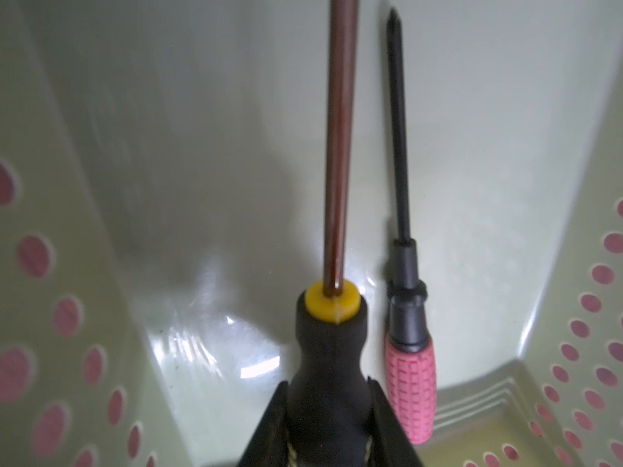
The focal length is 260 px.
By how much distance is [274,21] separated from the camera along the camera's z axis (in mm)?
74

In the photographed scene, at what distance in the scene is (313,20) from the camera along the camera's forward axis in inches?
2.96

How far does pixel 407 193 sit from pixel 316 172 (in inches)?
1.33

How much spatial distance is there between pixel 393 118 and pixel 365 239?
4.2 centimetres

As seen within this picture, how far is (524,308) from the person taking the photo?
139mm

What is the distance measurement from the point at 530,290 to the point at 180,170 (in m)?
0.174

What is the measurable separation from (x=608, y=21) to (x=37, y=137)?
0.186m

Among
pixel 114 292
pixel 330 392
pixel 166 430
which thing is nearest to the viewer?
pixel 330 392

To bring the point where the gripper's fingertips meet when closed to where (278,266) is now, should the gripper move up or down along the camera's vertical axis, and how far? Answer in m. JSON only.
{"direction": "up", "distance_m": 0.041}

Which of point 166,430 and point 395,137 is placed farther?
point 166,430

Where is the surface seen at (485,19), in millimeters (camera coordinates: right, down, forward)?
(58, -66, 84)

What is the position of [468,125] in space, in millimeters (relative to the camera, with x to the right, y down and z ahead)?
(59, -38, 95)

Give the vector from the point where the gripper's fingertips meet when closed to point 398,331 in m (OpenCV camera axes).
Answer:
(0.030, -0.016, 0.012)

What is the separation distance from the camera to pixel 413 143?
9.4cm

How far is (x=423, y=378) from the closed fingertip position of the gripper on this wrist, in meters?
0.045

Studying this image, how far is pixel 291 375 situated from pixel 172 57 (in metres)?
0.118

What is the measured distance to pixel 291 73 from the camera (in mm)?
79

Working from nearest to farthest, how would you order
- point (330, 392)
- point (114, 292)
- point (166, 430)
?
point (330, 392) < point (114, 292) < point (166, 430)

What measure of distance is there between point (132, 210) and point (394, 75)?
0.089 metres

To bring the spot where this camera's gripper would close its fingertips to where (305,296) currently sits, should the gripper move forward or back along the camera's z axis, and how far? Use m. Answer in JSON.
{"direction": "back", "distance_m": 0.019}

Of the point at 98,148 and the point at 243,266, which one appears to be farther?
the point at 243,266

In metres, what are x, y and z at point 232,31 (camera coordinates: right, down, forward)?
(-0.021, -0.050, 0.073)

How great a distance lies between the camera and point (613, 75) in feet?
0.328

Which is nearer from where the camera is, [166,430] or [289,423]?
[289,423]

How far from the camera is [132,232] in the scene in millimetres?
85

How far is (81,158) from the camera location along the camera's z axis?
0.246 ft

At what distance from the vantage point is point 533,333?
0.144m
